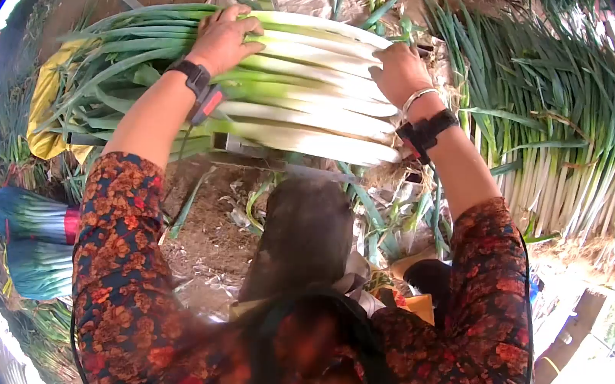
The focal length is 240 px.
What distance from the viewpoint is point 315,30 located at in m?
0.36

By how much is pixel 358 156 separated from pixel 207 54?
30.0 centimetres

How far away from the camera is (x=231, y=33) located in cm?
26.4

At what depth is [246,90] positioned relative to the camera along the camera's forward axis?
351mm

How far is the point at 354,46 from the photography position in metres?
0.36

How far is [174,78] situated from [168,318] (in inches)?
10.21

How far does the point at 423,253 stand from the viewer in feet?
2.38

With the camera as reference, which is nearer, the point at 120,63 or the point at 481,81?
the point at 120,63

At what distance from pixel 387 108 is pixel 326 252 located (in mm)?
278

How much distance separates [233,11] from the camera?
27.2 centimetres

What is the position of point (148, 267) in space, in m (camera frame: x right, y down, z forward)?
(-0.135, 0.064, 0.159)

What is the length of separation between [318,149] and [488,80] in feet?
2.46

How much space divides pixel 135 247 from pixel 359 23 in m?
0.88

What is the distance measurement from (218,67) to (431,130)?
291 mm

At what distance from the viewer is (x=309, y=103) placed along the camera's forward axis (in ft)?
1.23

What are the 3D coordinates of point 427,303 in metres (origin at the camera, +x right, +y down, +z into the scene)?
(0.289, 0.271, 0.469)

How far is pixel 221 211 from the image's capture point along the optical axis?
2.481 feet

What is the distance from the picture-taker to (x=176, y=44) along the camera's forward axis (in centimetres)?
28.5

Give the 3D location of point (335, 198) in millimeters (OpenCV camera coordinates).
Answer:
(34, 8, 283)
